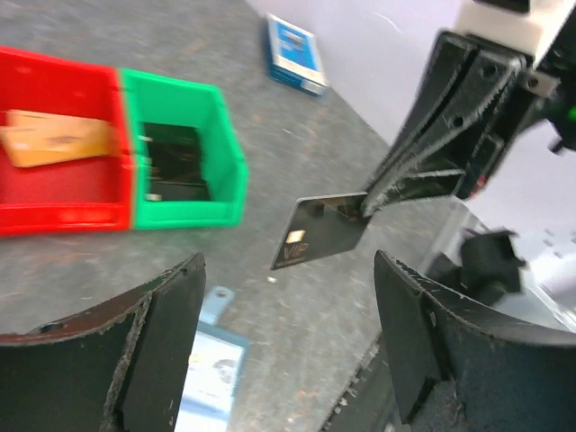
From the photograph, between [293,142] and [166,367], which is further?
[293,142]

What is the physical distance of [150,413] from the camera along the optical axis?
91mm

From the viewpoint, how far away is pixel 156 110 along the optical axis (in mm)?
445

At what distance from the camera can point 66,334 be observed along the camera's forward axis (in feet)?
0.22

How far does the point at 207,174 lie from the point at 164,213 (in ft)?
0.38

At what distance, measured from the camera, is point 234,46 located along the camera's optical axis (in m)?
0.68

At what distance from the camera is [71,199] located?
36.4cm

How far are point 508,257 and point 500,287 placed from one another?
0.04 metres

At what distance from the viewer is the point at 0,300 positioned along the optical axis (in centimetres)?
29.4

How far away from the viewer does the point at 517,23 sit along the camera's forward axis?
20.7 centimetres

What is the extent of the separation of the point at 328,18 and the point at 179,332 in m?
0.81

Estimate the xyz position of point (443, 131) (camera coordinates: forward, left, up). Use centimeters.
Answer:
(22.2, -9.5, 5.4)

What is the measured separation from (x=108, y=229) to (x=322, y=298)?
0.868ft

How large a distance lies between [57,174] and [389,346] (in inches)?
15.23

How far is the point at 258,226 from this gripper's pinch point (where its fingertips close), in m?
0.33

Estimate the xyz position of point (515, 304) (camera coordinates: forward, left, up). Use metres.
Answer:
(0.660, -0.419, -0.166)

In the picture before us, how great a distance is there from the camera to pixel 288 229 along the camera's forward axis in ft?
0.67

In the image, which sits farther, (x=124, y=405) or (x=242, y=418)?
(x=242, y=418)

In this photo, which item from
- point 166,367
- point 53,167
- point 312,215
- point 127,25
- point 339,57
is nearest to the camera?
point 166,367

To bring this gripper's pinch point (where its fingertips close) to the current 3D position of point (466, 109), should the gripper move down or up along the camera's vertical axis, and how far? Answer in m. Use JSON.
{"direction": "up", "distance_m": 0.086}

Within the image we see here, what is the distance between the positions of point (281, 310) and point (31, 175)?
11.92 inches

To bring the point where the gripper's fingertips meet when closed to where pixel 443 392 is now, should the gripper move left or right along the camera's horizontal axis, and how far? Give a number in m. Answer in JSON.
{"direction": "right", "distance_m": 0.037}

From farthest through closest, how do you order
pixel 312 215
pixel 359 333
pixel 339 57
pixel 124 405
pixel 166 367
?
pixel 339 57 → pixel 359 333 → pixel 312 215 → pixel 166 367 → pixel 124 405

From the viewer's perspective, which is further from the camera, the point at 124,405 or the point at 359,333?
the point at 359,333

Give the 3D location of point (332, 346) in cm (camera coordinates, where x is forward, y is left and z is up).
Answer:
(42.6, -4.7, -15.7)

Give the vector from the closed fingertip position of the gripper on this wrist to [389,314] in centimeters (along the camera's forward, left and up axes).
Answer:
(-2.3, -3.6, -1.5)

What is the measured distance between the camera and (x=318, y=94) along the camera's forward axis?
2.375 ft
